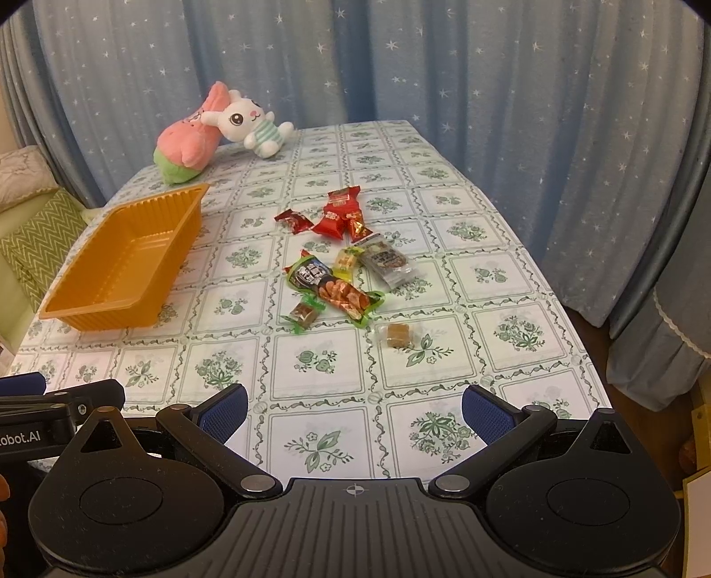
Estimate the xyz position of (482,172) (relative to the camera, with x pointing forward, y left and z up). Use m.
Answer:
(0.884, -0.384, 0.406)

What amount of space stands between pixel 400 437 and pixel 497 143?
2.899 ft

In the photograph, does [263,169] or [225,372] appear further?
[263,169]

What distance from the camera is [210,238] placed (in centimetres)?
46.3

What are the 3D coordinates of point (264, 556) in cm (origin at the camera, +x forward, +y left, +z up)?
(3.8, 1.4, -3.7)

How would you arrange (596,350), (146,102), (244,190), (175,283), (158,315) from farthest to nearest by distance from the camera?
(596,350), (146,102), (244,190), (175,283), (158,315)

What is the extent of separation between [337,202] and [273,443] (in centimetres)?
32.8

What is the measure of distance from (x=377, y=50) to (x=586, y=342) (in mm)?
1294

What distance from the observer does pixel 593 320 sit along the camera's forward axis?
1.135m

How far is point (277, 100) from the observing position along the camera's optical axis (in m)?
0.810

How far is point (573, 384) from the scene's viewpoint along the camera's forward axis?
0.826 ft

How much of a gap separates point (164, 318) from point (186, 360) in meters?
0.081

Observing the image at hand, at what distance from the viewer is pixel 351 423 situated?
25.7cm

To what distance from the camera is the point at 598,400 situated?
23.5 cm

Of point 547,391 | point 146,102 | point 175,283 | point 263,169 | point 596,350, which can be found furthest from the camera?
point 596,350

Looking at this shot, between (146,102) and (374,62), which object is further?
(146,102)

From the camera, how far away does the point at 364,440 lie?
246 millimetres

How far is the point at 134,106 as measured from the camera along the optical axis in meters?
0.811

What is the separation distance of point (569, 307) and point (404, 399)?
1289mm

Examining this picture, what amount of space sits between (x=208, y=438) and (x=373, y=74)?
94.0cm

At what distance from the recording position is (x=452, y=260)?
0.379 m

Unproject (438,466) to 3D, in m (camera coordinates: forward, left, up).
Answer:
(0.225, -0.064, -0.120)

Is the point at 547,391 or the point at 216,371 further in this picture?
the point at 216,371
